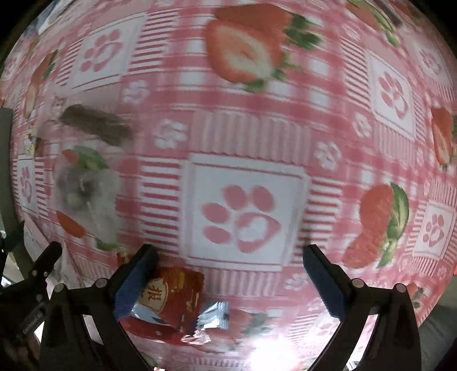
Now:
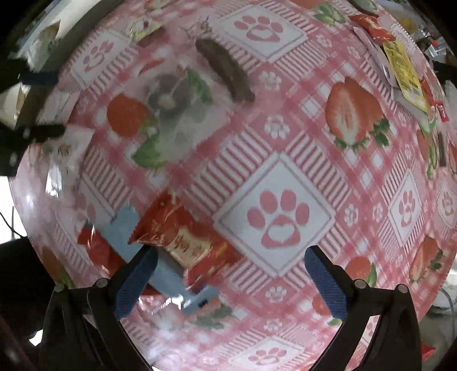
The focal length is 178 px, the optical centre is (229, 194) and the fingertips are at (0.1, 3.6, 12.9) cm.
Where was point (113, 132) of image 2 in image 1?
[75, 237]
